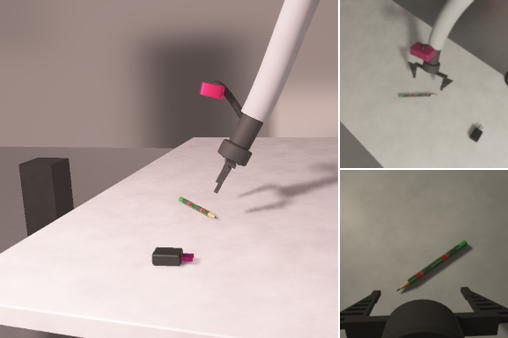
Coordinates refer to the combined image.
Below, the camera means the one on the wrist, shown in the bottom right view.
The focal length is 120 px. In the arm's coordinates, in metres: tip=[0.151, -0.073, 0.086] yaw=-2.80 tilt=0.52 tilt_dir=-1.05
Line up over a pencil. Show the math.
Pencil: at (434, 264)
Spot straight below the gripper: (423, 289)
Error right in the image ≈ 0.020 m
Error up in the image ≈ 0.041 m
Image right, in the arm's axes = (cos(yaw), sin(yaw)) = (cos(-2.80), sin(-2.80)) = (-0.942, -0.335)
Image up, in the arm's axes = (-sin(yaw), cos(yaw)) = (0.335, -0.942)
Move = error right × image right + error up × image up = 0.020 × (-0.942, -0.335) + 0.041 × (0.335, -0.942) = (-0.005, -0.045) m
New position = tip + move = (0.151, -0.073) + (-0.005, -0.045) = (0.146, -0.118) m
Length of the move = √((-0.005)² + (-0.045)²) = 0.045 m
Lined up already (within 0.02 m)? 0.045 ≥ 0.02, so no
